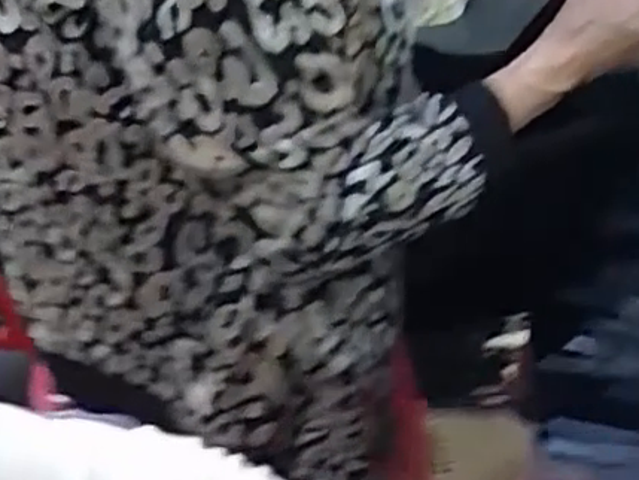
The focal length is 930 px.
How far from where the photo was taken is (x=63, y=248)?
28.06 inches

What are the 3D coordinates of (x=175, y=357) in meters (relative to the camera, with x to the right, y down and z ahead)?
(-0.109, 0.088, 0.738)

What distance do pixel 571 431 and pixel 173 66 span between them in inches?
11.67

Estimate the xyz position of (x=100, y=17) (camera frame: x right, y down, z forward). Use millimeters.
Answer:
(-127, -131, 551)

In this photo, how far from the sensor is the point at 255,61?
54.3 centimetres

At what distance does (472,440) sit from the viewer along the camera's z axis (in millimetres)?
1301

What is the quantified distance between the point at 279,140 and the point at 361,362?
0.224 meters

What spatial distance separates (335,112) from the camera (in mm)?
573

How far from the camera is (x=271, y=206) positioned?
58.2cm

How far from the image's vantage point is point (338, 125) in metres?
0.575

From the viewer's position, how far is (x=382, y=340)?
0.733 meters

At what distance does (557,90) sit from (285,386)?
30.4cm

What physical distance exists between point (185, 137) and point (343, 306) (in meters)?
0.193

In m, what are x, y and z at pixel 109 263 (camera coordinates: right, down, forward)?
(-0.153, 0.016, 0.710)

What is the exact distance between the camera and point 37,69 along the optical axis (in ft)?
2.058

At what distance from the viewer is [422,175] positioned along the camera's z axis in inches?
23.55

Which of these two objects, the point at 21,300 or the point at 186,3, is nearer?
the point at 186,3

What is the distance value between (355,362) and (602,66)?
0.286 m

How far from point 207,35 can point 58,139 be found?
0.183 metres
